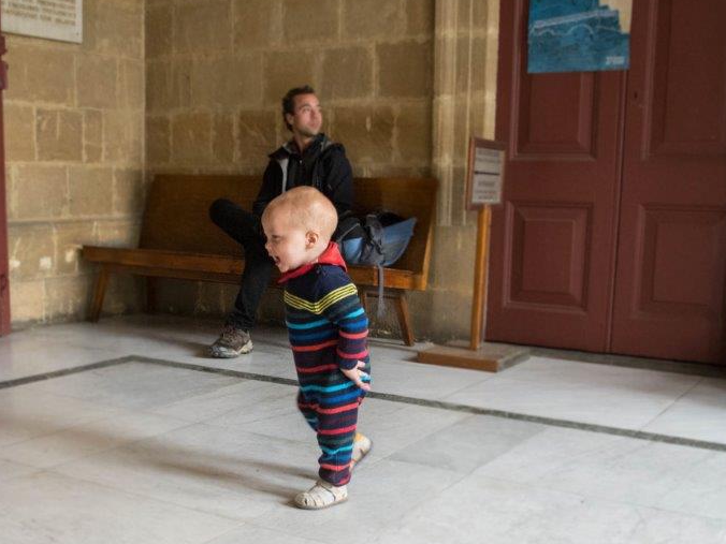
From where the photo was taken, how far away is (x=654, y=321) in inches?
184

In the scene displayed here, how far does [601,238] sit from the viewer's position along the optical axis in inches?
188

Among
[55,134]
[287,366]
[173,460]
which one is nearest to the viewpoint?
[173,460]

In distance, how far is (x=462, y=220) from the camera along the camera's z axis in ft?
16.3

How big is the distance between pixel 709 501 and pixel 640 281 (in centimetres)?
211

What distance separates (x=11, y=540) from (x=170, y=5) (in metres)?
4.30

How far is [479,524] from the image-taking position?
8.09 ft

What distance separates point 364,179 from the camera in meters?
5.19

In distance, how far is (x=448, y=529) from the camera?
2423 mm

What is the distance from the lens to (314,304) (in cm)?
250

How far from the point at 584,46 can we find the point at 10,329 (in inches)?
128

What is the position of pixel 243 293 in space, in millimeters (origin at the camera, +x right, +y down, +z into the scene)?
(-584, 105, 4711)

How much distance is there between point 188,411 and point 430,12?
2548 mm

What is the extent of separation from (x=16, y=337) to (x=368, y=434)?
2.47 meters

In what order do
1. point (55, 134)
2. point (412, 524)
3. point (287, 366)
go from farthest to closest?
point (55, 134)
point (287, 366)
point (412, 524)

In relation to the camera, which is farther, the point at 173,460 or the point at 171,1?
the point at 171,1

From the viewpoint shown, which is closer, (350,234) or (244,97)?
(350,234)

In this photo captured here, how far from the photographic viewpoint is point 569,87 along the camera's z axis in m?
4.80

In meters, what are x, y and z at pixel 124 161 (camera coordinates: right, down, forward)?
(-1.47, -0.68, 5.93)

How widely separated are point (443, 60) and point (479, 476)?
2656 mm

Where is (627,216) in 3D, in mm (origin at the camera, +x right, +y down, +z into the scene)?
(1250, -263, 4694)

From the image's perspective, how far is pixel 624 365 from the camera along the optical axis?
4.62 meters
